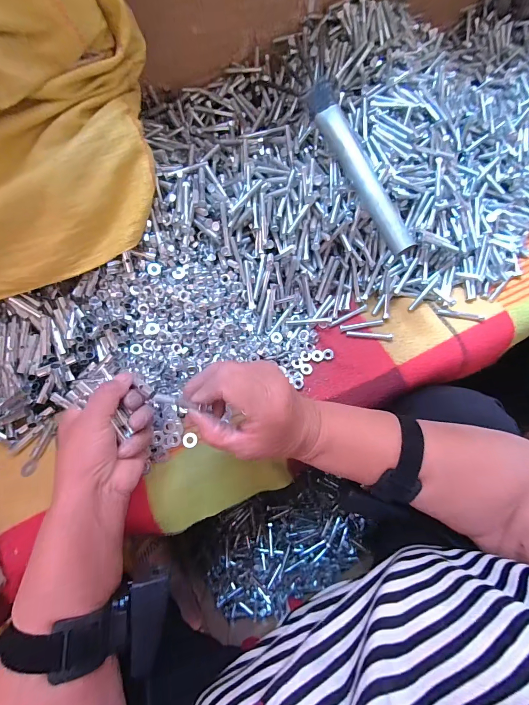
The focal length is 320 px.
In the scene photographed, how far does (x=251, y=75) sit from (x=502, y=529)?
1.974 ft

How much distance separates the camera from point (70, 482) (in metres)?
0.254

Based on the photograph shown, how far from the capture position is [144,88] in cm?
41.3

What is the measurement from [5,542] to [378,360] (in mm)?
473

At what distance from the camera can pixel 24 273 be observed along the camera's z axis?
12.72 inches

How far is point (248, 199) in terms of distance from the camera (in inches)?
14.60

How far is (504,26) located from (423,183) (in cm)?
39.2

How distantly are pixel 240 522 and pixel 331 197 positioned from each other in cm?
60.6

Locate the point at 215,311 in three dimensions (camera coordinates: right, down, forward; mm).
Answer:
(-59, -50, 384)

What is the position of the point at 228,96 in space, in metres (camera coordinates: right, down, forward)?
(-0.049, -0.349, 0.432)

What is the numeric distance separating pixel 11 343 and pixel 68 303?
0.077m

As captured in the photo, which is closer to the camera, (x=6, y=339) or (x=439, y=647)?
(x=439, y=647)

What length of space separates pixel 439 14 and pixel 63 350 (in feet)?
2.563

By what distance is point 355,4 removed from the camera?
415 millimetres

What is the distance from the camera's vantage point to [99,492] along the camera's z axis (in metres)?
0.265

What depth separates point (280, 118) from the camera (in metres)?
0.427

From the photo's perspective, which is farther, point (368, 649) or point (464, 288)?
point (464, 288)

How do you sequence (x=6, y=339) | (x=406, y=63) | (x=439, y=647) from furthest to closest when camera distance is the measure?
(x=406, y=63) > (x=6, y=339) > (x=439, y=647)

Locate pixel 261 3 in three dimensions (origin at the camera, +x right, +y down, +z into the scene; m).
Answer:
(-0.004, -0.432, 0.393)

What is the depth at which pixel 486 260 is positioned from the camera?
43.4cm

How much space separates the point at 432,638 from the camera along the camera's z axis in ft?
0.718

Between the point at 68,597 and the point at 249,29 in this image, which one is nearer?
the point at 68,597

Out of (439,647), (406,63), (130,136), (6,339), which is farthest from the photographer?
(406,63)
